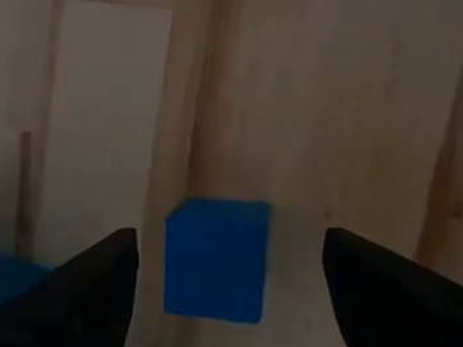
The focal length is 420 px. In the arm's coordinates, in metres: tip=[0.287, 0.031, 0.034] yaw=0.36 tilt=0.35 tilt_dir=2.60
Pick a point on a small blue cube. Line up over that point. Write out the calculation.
Small blue cube: at (219, 258)
Spot straight below the gripper: (238, 244)
Error right in the picture ≈ -0.005 m
Error up in the picture ≈ -0.005 m
Picture right, in the arm's axes = (cos(yaw), sin(yaw)) = (cos(0.36), sin(0.36)) = (0.936, 0.352)
Picture up, in the arm's axes = (-sin(yaw), cos(yaw)) = (-0.352, 0.936)
Move = error right × picture right + error up × picture up = -0.005 × (0.936, 0.352) + (-0.005) × (-0.352, 0.936) = (-0.003, -0.006) m
New position = tip + move = (0.287, 0.031) + (-0.003, -0.006) = (0.284, 0.025) m
Length of the move = √((-0.003)² + (-0.006)²) = 0.007 m
Lined up already (within 0.02 m)? 0.007 < 0.02, so yes
